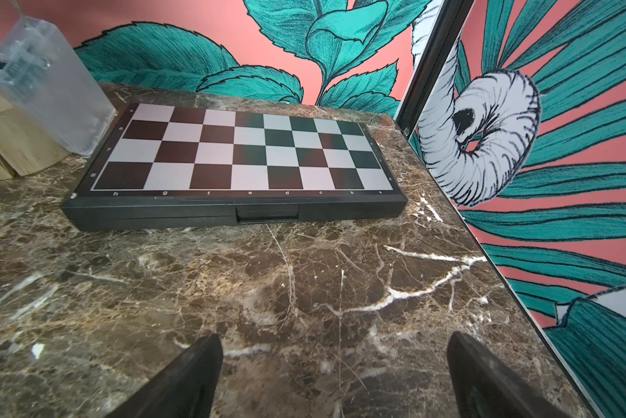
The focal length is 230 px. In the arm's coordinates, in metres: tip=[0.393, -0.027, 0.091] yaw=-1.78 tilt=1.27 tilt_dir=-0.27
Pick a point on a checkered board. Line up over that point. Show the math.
Checkered board: pixel (172, 151)
Where the gripper would land: (308, 392)
Error right in the image ≈ -0.144 m
Error up in the image ≈ 0.160 m
Image right, in the arm's axes = (cos(yaw), sin(yaw)) = (cos(-1.78), sin(-1.78)) = (-0.208, -0.978)
Image up, in the arm's axes = (-sin(yaw), cos(yaw)) = (0.978, -0.208)
Move = error right × image right + error up × image up = -0.144 × (-0.208, -0.978) + 0.160 × (0.978, -0.208) = (0.186, 0.108) m
Goal = tip + move = (0.393, -0.027) + (0.186, 0.108) = (0.579, 0.081) m
Length of the move = √(0.186² + 0.108²) = 0.215 m
Lined up to begin with (within 0.02 m)? 0.215 ≥ 0.02, so no
